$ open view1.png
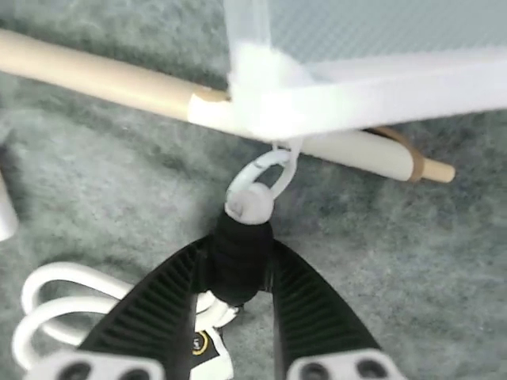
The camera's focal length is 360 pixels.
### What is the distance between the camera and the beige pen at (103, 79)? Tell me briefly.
Roughly 9.9 centimetres from the viewpoint.

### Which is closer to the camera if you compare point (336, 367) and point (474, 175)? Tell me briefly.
Point (336, 367).

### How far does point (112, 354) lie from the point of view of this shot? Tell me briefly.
Estimated at 7.8 centimetres.

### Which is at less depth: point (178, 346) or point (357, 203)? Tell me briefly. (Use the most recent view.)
Closer: point (178, 346)

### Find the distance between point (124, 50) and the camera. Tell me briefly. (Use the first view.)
Approximately 10.1 centimetres.

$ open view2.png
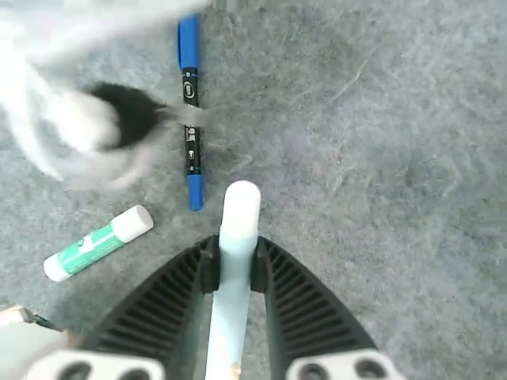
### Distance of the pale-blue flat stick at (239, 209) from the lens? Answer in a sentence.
It's 12.4 centimetres away.

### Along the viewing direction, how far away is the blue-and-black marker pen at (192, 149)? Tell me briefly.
Looks like 26.0 centimetres.

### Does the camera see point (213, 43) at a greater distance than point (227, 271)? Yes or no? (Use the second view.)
Yes

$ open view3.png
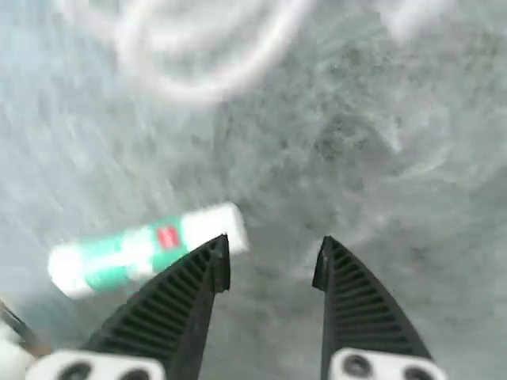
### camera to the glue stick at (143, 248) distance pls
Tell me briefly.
15.5 centimetres, roughly.

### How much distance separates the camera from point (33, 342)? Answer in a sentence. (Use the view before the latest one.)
Point (33, 342) sits about 27.0 centimetres away.

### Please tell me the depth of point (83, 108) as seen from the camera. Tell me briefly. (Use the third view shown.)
16.3 centimetres or so.

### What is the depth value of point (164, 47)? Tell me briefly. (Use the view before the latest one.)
Looks like 26.6 centimetres.

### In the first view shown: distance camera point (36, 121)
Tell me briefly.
Somewhere near 11.3 centimetres.

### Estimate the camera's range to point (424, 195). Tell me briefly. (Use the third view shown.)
About 15.1 centimetres from the camera.

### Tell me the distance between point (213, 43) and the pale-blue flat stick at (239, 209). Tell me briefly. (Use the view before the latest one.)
About 18.2 centimetres apart.

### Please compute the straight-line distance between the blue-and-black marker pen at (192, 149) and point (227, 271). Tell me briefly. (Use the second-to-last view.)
Just about 14.8 centimetres.

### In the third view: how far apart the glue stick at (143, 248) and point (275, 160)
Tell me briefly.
Looks like 6.9 centimetres.

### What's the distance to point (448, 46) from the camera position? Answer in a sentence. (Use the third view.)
Its depth is about 14.9 centimetres.

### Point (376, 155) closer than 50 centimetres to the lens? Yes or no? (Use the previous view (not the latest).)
Yes

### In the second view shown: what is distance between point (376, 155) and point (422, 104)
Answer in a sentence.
The distance is about 4.7 centimetres.

